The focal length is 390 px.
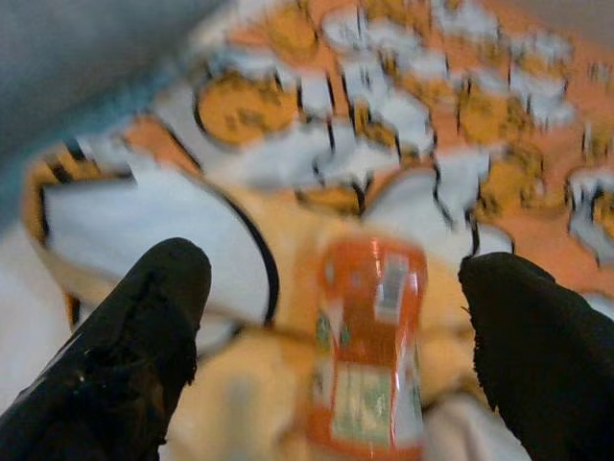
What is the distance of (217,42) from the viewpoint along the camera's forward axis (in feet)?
1.453

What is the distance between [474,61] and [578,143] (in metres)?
0.212

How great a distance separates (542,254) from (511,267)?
324 millimetres

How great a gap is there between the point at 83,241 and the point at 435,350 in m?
0.185

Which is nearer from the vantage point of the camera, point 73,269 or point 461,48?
point 73,269

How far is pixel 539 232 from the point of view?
37.8 centimetres

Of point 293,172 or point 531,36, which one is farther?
point 531,36

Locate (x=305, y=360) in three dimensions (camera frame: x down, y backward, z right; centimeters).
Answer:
(6.8, -19.9, -0.1)

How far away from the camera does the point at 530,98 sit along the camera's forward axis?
0.591m

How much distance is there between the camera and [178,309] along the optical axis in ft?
0.250

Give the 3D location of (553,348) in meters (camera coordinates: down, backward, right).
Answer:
(0.022, -0.069, 0.044)

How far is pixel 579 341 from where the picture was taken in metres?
0.064

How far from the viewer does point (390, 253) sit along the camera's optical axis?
201 mm

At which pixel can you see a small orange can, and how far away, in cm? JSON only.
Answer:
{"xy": [369, 356], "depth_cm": 17.9}

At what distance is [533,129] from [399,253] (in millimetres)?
438

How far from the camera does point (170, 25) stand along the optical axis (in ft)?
1.079

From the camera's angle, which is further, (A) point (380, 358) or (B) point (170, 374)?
(A) point (380, 358)

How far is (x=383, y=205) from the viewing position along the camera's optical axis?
317 millimetres
